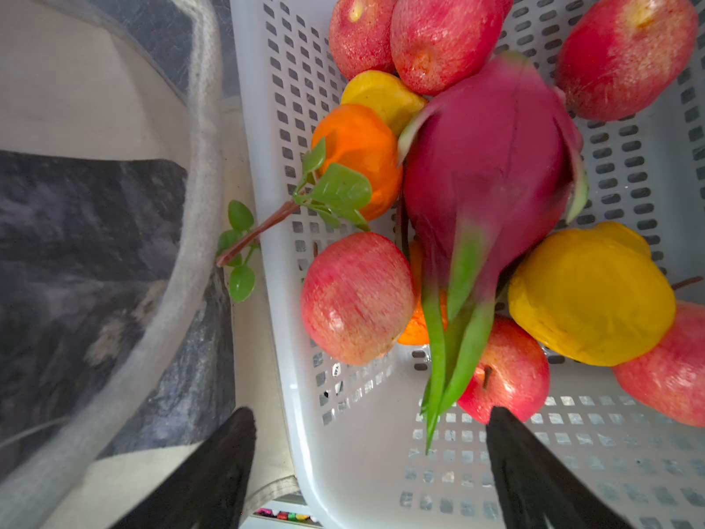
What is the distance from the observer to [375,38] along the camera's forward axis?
0.191 metres

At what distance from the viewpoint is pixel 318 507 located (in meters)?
0.157

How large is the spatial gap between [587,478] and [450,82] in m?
0.205

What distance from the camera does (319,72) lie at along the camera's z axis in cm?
21.1

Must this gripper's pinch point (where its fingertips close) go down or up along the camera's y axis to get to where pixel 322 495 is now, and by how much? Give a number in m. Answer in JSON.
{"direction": "down", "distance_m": 0.064}

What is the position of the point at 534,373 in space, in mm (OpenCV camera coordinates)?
(96, 54, 152)

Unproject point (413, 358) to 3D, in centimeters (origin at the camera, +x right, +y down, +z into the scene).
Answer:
(5.0, 7.0, 23.8)

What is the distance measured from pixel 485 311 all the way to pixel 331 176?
3.81 inches

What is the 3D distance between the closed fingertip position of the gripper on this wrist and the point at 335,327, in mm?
46

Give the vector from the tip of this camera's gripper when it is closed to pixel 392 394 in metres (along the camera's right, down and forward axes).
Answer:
(0.025, 0.042, 0.124)

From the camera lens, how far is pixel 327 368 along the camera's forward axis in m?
0.179

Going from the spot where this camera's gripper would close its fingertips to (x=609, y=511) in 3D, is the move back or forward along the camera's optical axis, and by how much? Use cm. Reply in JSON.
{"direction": "back", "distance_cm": 4.4}

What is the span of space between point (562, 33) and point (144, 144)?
0.923ft

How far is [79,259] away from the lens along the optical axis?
5.38 inches

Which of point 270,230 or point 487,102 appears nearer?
point 487,102

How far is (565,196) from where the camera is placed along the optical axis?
0.439 feet

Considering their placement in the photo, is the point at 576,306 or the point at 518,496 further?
the point at 576,306

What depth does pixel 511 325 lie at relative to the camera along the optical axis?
0.166 m

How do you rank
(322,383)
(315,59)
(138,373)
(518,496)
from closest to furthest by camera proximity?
(518,496), (138,373), (322,383), (315,59)

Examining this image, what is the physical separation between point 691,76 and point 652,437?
18.4 centimetres

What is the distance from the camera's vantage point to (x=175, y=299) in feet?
0.395

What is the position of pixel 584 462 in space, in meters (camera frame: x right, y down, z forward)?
(0.119, 0.095, 0.147)

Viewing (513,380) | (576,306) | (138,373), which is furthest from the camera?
(513,380)

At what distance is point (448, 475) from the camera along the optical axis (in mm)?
165

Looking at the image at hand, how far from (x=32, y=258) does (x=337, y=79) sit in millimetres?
202

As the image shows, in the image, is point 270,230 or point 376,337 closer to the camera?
point 376,337

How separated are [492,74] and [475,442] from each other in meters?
0.189
